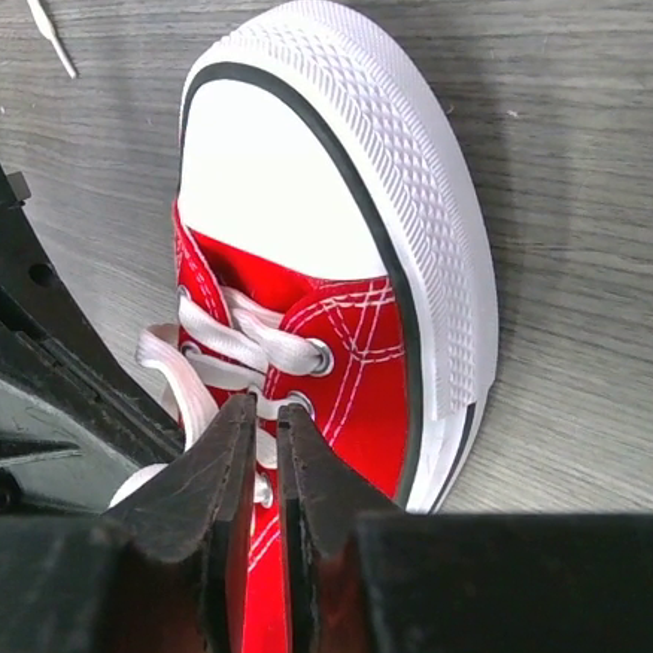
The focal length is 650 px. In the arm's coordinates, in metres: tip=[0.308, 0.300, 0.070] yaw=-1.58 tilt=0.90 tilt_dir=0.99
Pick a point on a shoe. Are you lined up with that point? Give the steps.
Shoe: at (336, 307)
Going straight down, the gripper lands at: (408, 343)
Error right in the image ~ 0.008 m (measured in the arm's xy plane; from this camera angle, the point appears left of the landing spot)
Error up in the image ~ 0.025 m
Image right, in the arm's axes = (cos(yaw), sin(yaw)) = (cos(-1.58), sin(-1.58)) = (-0.009, -1.000)
Image up, in the arm's axes = (-sin(yaw), cos(yaw)) = (1.000, -0.009)
Move = error right * image right + error up * image up = 0.008 * (-0.009, -1.000) + 0.025 * (1.000, -0.009) = (0.025, -0.008) m
Goal = tip + move = (0.308, 0.300) + (0.025, -0.008) = (0.333, 0.292) m
Distance to move = sqrt(0.025**2 + (-0.008)**2) = 0.026 m
Lined up (within 0.02 m)? 0.026 >= 0.02, so no
